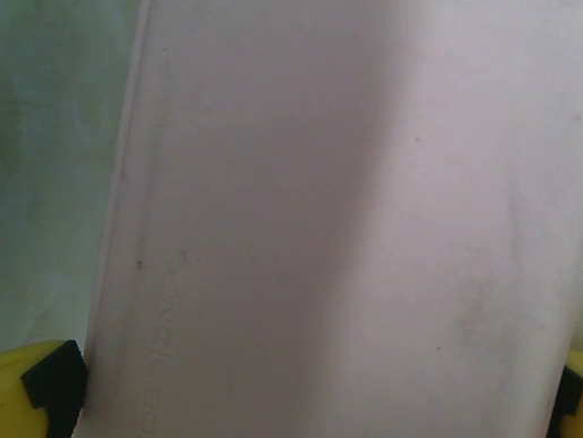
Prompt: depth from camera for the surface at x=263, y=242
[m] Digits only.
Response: 0.078

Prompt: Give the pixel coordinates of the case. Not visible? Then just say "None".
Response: x=365, y=179

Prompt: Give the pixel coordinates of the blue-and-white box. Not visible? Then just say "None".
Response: None

